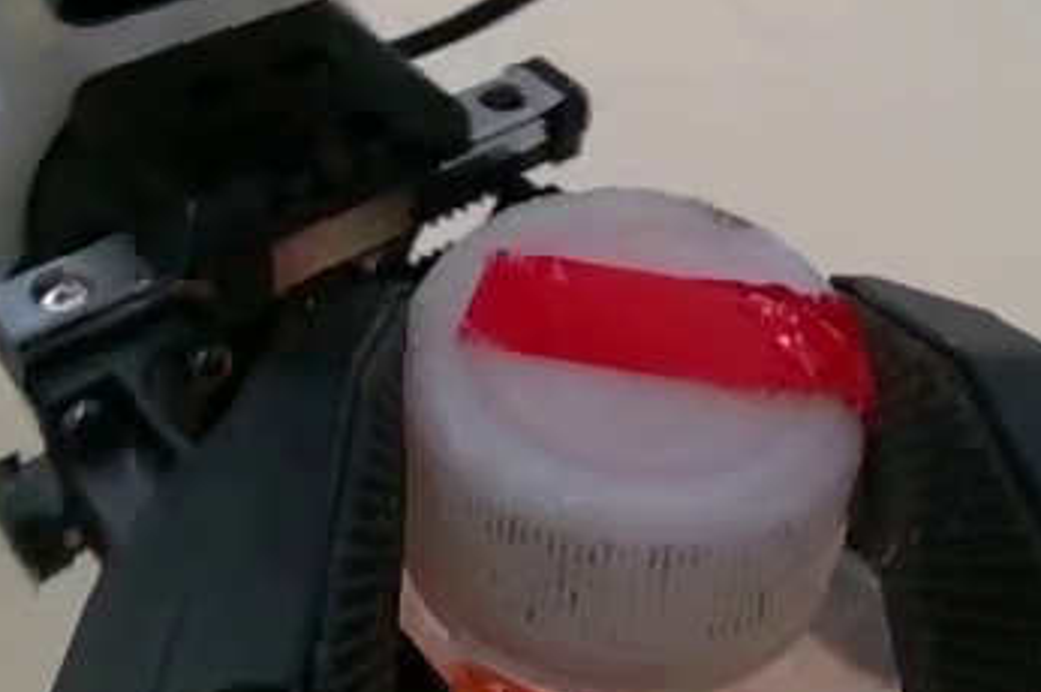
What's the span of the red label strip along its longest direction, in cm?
3.0
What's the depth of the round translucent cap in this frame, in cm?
7.9
